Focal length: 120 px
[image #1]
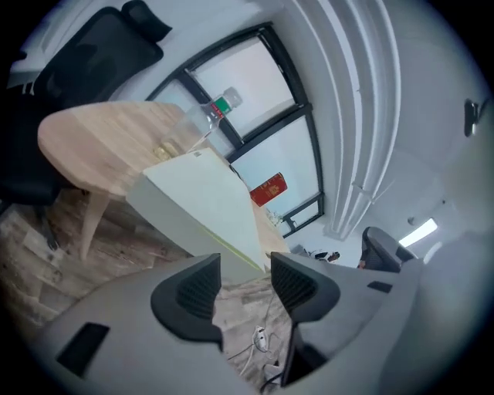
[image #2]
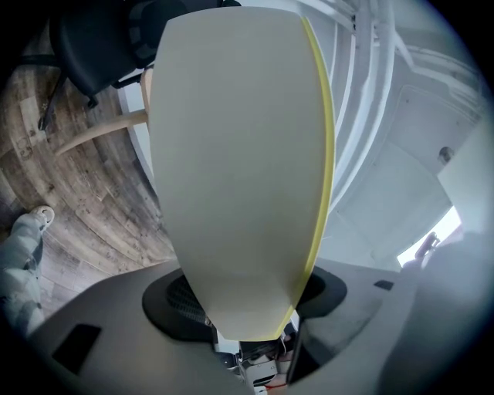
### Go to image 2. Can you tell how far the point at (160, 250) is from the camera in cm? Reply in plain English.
The range from the camera to the point at (160, 250) is 109.2 cm.

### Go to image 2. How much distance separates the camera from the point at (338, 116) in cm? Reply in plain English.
Along the camera's viewing axis, the point at (338, 116) is 81.8 cm out.

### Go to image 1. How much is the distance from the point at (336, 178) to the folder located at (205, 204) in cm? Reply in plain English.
The distance separating the point at (336, 178) and the folder located at (205, 204) is roughly 191.7 cm.

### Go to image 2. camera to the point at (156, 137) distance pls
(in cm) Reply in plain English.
The camera is separated from the point at (156, 137) by 4.3 cm.

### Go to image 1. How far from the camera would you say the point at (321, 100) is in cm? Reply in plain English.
From where the picture was taken, the point at (321, 100) is about 79.1 cm away.

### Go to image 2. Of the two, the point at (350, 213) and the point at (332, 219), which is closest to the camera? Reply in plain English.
Between the point at (350, 213) and the point at (332, 219), the one more in the foreground is the point at (350, 213).

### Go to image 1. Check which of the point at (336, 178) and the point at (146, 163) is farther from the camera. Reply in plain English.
Of the point at (336, 178) and the point at (146, 163), the more distant from the viewpoint is the point at (336, 178).

